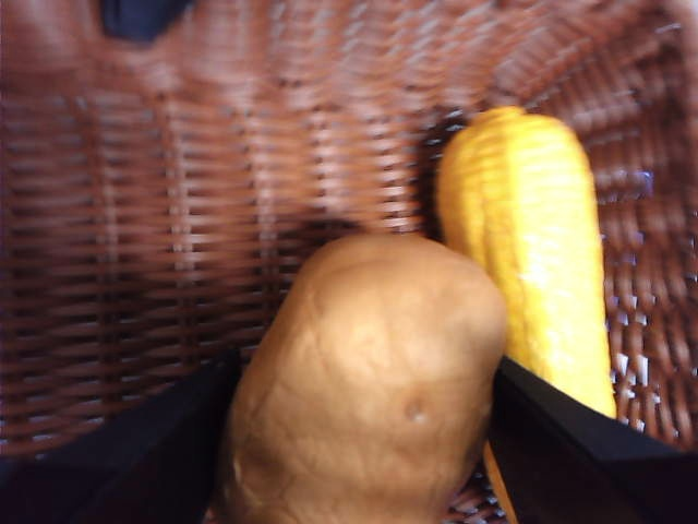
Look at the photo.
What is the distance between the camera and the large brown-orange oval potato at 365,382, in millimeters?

89 millimeters

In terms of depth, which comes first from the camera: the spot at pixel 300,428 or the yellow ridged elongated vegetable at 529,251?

the spot at pixel 300,428

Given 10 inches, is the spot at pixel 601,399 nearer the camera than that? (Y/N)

Y

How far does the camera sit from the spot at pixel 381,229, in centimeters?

17.2 centimeters

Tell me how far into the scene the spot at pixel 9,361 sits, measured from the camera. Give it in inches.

5.4 inches

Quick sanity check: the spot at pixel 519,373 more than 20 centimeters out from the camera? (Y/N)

N

